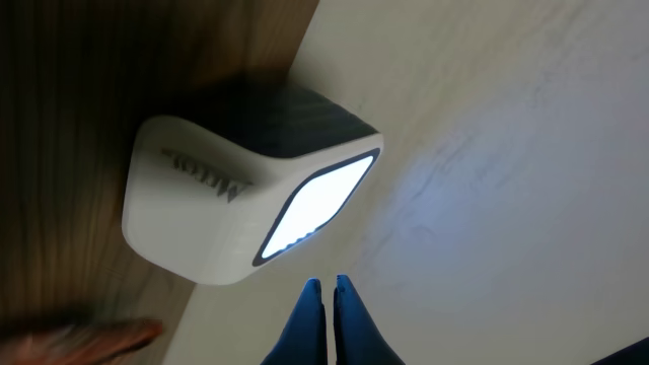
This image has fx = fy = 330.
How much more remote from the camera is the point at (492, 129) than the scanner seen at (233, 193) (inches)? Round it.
Approx. 4 inches
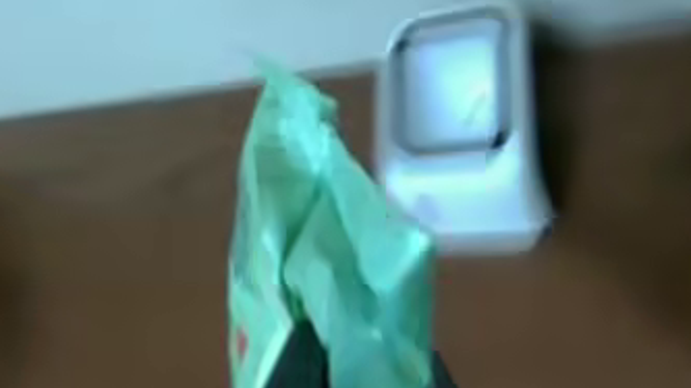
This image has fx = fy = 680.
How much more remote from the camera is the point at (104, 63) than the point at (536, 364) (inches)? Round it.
Approx. 9 inches
